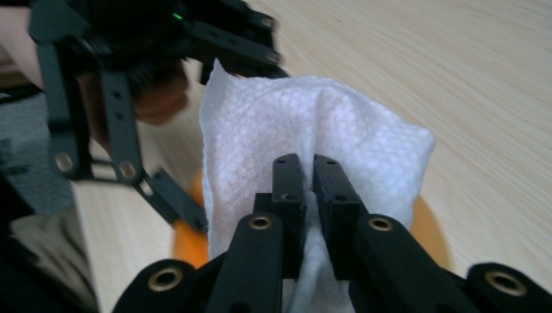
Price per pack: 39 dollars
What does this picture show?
Black gripper jaws pinch a textured white cloth or wipe above an orange object on a pale wood-grain surface, with another black gripper and part of a person's hand to the left.

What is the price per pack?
The price per pack is 39 dollars.

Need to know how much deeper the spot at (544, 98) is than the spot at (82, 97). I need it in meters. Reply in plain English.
By about 0.141 meters.

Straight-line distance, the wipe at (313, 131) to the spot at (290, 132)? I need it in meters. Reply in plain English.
The distance is about 0.009 meters.

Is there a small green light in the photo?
Yes, at the upper left

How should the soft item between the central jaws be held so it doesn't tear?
With a gentle pinch

